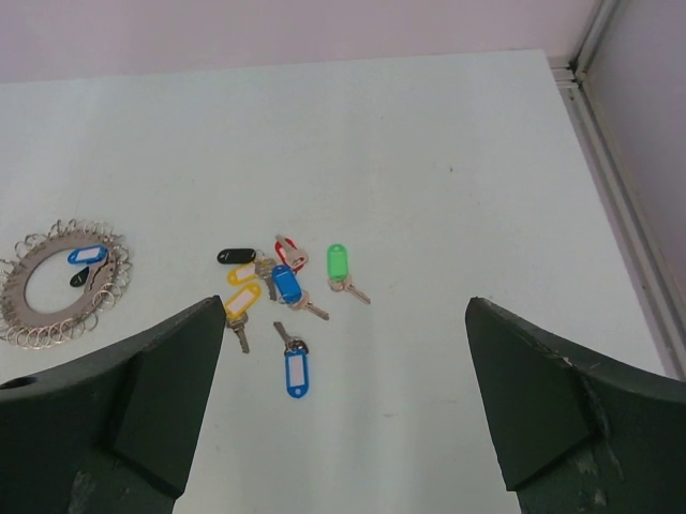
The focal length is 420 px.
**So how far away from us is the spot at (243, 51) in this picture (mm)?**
645

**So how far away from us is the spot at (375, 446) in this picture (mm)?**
383

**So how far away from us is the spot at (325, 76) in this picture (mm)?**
642

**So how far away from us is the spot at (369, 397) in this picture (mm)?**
404

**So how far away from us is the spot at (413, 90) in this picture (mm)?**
613

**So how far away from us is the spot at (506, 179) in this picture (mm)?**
522

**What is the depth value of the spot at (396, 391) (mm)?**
405

